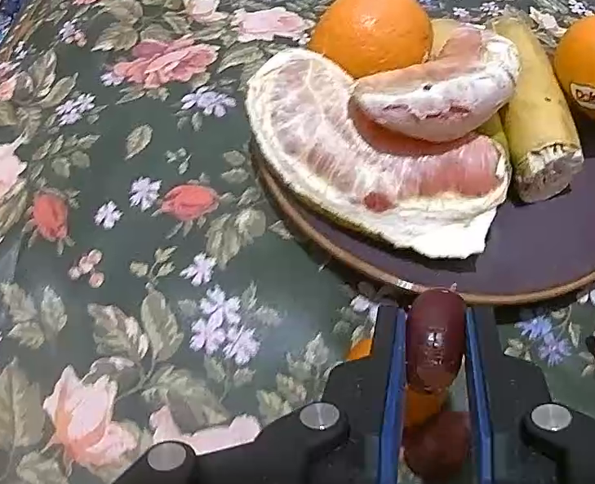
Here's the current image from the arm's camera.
the spot at (x=114, y=309) depth value: 183 mm
closer to camera (the spot at (x=118, y=317) vs the spot at (x=566, y=437)): The spot at (x=566, y=437)
the spot at (x=108, y=73) depth beyond the spot at (x=464, y=163): 88 mm
range to the spot at (x=145, y=442): 152 mm
the spot at (x=228, y=53) distance from viewpoint: 281 mm
d(the spot at (x=464, y=163), the spot at (x=118, y=317)): 145 mm
d(the spot at (x=566, y=437), the spot at (x=228, y=53)): 269 mm
3D distance between the spot at (x=145, y=442) and the spot at (x=108, y=73): 206 mm
